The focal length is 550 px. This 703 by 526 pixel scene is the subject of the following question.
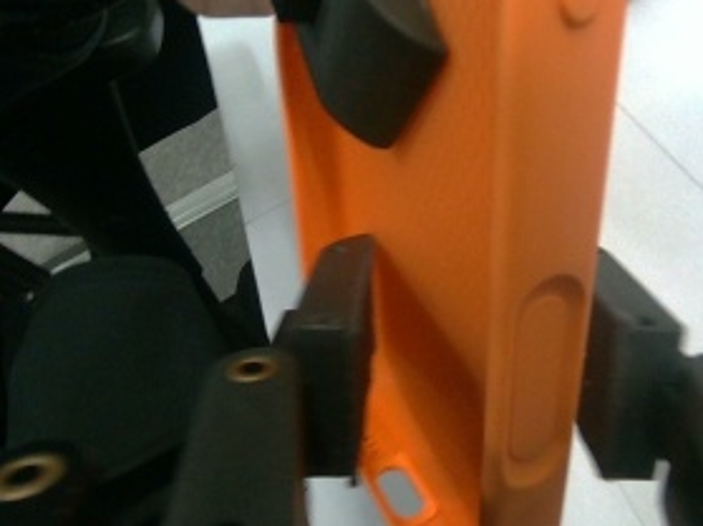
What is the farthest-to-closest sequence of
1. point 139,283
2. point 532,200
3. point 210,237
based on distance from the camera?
point 210,237, point 139,283, point 532,200

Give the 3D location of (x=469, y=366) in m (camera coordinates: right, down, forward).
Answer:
(0.017, 0.015, 0.077)

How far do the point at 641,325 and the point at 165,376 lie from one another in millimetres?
240

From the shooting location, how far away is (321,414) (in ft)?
0.24

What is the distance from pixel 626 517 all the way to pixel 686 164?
0.15 meters

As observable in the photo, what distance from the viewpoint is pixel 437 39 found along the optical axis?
0.07 metres

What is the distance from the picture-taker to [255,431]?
6.0 cm

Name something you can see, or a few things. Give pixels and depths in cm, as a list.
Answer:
- side wall (532,265): 5.7 cm

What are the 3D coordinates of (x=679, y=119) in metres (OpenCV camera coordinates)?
(0.149, -0.066, 0.234)

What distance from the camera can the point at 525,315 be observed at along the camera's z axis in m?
0.06

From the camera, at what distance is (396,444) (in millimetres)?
135

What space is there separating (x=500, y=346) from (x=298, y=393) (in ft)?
0.08

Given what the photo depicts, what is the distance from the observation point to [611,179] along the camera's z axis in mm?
233

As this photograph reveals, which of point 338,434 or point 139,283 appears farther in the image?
point 139,283

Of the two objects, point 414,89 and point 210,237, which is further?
point 210,237

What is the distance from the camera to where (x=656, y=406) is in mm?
69

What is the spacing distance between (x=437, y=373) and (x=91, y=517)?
0.05m

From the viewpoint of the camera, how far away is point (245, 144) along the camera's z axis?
348mm
